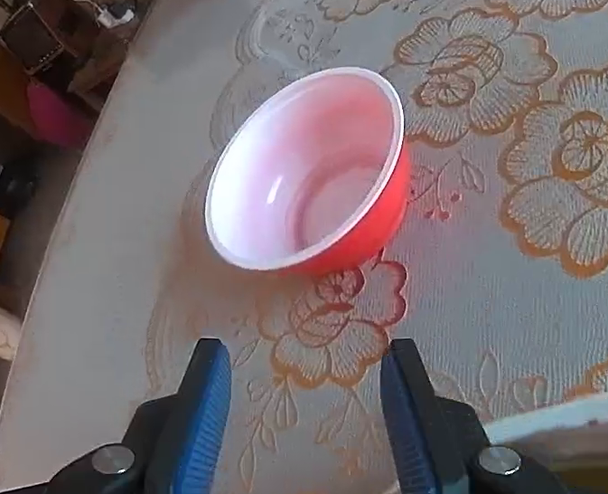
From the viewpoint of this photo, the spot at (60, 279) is 473 millimetres away.
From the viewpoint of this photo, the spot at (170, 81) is 521 millimetres away.
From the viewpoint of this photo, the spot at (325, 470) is 243 millimetres away.
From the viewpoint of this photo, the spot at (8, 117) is 2602 millimetres away.
